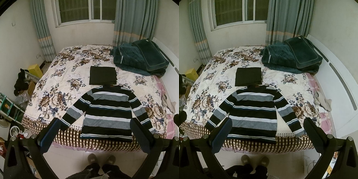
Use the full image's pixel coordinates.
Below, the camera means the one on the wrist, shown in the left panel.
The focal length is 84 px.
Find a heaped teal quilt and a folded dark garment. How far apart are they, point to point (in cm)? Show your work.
Heaped teal quilt: pixel (139, 56), depth ≈ 97.8 cm
Folded dark garment: pixel (102, 75), depth ≈ 91.2 cm
Offset across the image ≈ 61.8 cm
Depth offset = 97.8 − 91.2 = 6.6 cm
Total distance = √(offset across the image² + depth offset²) = √(61.8² + 6.6²) = 62.2 cm
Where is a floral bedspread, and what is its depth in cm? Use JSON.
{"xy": [66, 71], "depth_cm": 101.0}
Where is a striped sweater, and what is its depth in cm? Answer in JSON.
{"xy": [106, 110], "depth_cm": 73.2}
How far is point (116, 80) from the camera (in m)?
0.915
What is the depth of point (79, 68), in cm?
103.2
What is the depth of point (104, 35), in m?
1.552
